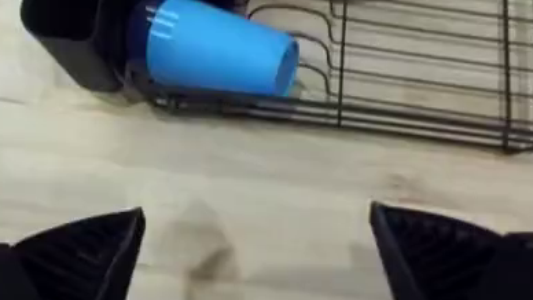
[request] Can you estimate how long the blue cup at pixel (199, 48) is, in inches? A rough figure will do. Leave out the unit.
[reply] 5
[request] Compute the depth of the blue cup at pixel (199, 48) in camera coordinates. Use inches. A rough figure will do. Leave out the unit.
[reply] 15
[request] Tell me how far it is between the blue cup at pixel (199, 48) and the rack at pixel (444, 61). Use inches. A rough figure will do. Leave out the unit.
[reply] 10
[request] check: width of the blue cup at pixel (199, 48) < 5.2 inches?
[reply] Yes
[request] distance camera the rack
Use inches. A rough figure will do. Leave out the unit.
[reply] 20
